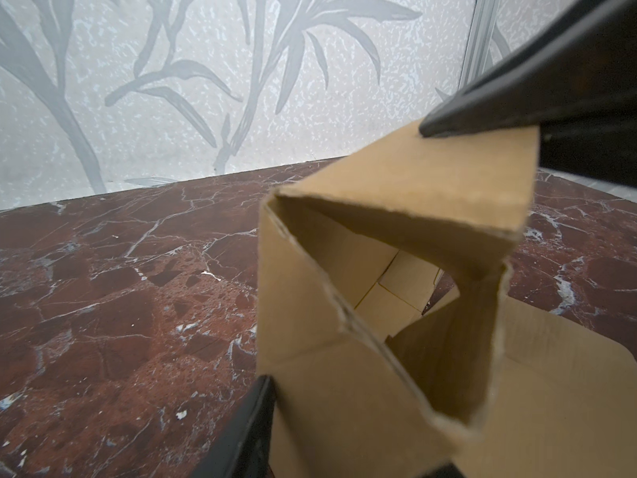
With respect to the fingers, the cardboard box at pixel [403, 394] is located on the right.
